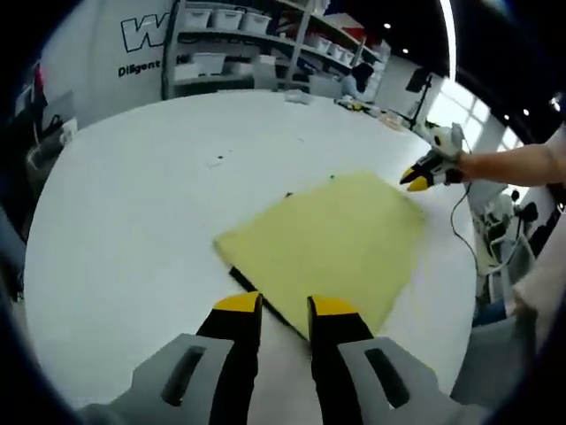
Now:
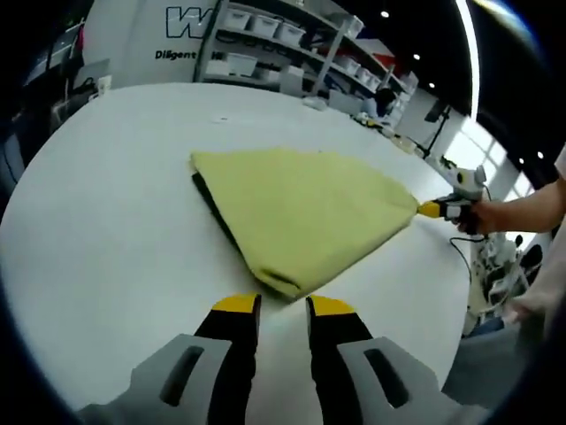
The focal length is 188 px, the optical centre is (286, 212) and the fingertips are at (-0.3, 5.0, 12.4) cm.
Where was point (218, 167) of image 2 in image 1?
[243, 244]
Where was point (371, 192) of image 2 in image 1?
[375, 202]
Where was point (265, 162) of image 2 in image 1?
[281, 220]
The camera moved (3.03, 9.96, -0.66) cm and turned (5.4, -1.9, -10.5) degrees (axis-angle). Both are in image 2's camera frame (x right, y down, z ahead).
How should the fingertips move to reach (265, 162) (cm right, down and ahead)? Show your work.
In image 1: (281, 220)
Lens distortion: small
With the camera's turn undone = (281, 220) rotated by (-5.4, 1.9, 10.5) degrees = (284, 237)
Disparity in y = 237 - 162 = 75 px
Pixels from centre = 237 - 212 = 25 px
Depth = (focal length × move down - pixels from centre × move ahead) / disparity = (188 × 9.96 - 25 × (-0.66)) / 75 = (1872.48 - (-16.5)) / 75 = 1888.98 / 75 = 25.2 cm
Right of the camera = (x - centre x) × depth / focal length = (265 - 286) × 25.2 / 188 = -2.8 cm
Down from the camera = (y - centre y) × depth / focal length = (162 - 212) × 25.2 / 188 = -6.7 cm
From the fingertips = (right, down, depth) - fingertips = (-2.8, -6.7, 25.2) - (-0.3, 5.0, 12.4) = (-2.5, -11.7, 12.8) cm
Between the fingers? no
